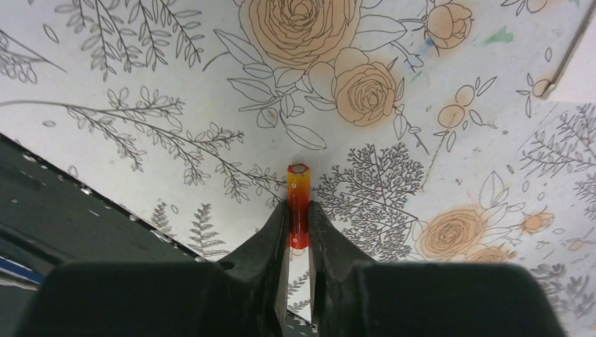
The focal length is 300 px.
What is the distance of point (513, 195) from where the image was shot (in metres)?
0.17

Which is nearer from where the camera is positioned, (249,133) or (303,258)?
(249,133)

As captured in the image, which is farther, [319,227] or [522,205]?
[522,205]

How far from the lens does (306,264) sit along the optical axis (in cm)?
17.4

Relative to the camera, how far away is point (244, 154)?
0.435 feet

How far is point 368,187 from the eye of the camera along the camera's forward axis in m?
0.15

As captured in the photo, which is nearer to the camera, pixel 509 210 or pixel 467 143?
pixel 467 143

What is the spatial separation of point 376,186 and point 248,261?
91 mm

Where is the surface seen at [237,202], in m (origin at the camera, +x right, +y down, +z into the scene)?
(-0.030, 0.015, 0.145)

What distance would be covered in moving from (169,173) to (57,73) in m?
0.05

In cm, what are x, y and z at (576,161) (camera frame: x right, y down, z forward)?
(14.8, -0.5, 16.1)

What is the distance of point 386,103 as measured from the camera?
0.423 feet

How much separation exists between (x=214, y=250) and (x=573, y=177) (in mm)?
200

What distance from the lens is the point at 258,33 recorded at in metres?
0.11

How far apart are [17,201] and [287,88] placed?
0.12 metres

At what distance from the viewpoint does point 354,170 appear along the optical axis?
14.5cm

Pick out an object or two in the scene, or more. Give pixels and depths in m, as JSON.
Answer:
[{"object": "red-orange battery", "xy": [298, 193], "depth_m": 0.137}, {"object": "counter", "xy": [105, 63], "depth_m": 0.106}]

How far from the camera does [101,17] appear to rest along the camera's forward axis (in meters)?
0.10
